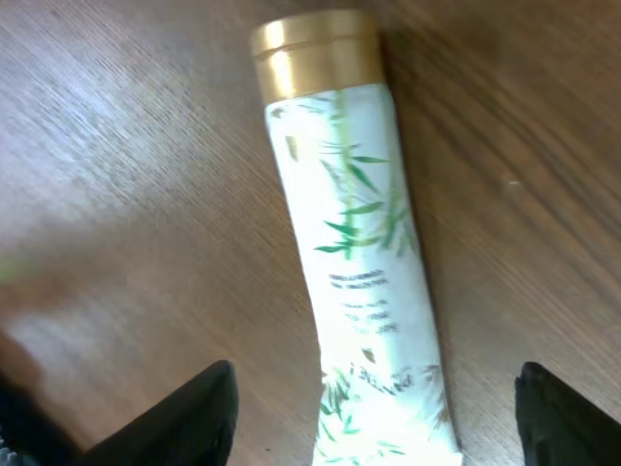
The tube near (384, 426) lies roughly 9.9 cm from the fingertips.
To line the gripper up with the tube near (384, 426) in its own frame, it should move 0.6 cm right and 8.0 cm down.
